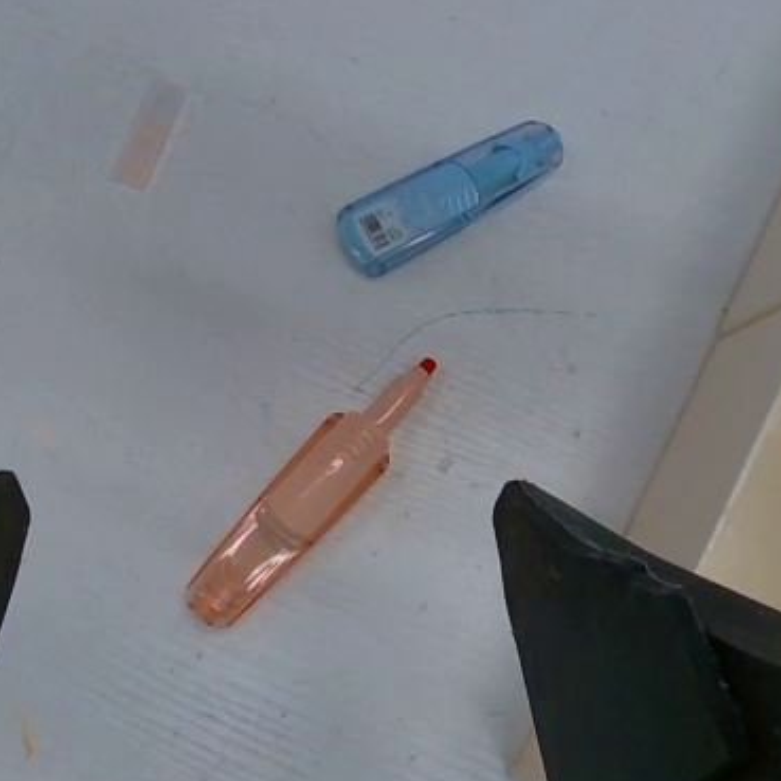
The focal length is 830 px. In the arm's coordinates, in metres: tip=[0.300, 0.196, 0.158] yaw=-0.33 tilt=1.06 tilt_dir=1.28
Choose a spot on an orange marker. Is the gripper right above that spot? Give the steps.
Orange marker: pixel (341, 460)
Where the gripper would land: (301, 526)
Offset right in the picture ≈ 0.013 m
Offset up in the picture ≈ 0.023 m
Picture right, in the arm's axes = (cos(yaw), sin(yaw)) = (cos(-0.33), sin(-0.33)) = (0.946, -0.324)
Picture up, in the arm's axes = (-sin(yaw), cos(yaw)) = (0.324, 0.946)
Move = offset right × picture right + offset up × picture up = 0.013 × (0.946, -0.324) + 0.023 × (0.324, 0.946) = (0.020, 0.018) m
Goal = tip + move = (0.300, 0.196) + (0.020, 0.018) = (0.320, 0.214) m
Distance to move = √(0.020² + 0.018²) = 0.027 m
Lined up (within 0.02 m)? 0.027 ≥ 0.02, so no
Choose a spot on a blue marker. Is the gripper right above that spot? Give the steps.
Blue marker: pixel (392, 225)
Where the gripper would land: (301, 526)
Offset right in the picture ≈ 0.031 m
Offset up in the picture ≈ 0.104 m
Picture right, in the arm's axes = (cos(yaw), sin(yaw)) = (cos(-0.33), sin(-0.33)) = (0.946, -0.324)
Picture up, in the arm's axes = (-sin(yaw), cos(yaw)) = (0.324, 0.946)
Move = offset right × picture right + offset up × picture up = 0.031 × (0.946, -0.324) + 0.104 × (0.324, 0.946) = (0.063, 0.088) m
Goal = tip + move = (0.300, 0.196) + (0.063, 0.088) = (0.363, 0.284) m
Distance to move = √(0.063² + 0.088²) = 0.108 m
Lined up (within 0.02 m)? 0.108 ≥ 0.02, so no
